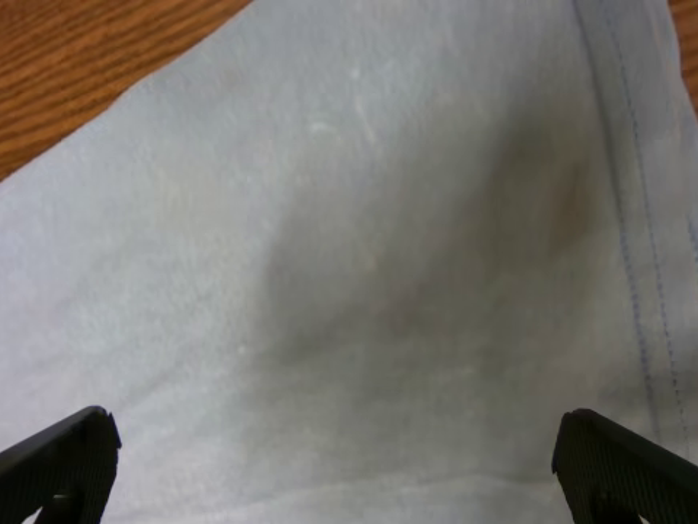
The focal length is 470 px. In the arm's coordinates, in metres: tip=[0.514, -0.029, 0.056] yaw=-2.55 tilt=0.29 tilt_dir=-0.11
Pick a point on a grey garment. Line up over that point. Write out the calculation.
Grey garment: pixel (364, 253)
Where the gripper would land: (378, 326)
Error right in the picture: about -0.005 m
Error up in the picture: about 0.024 m
Picture right, in the arm's axes = (cos(yaw), sin(yaw)) = (cos(-2.55), sin(-2.55)) = (-0.830, -0.558)
Picture up, in the arm's axes = (-sin(yaw), cos(yaw)) = (0.558, -0.830)
Move = error right * picture right + error up * picture up = -0.005 * (-0.830, -0.558) + 0.024 * (0.558, -0.830) = (0.018, -0.017) m
New position = tip + move = (0.514, -0.029) + (0.018, -0.017) = (0.532, -0.046) m
Distance to move = sqrt(0.018^2 + (-0.017)^2) = 0.025 m
Lined up to begin with (within 0.02 m)? 0.025 >= 0.02, so no
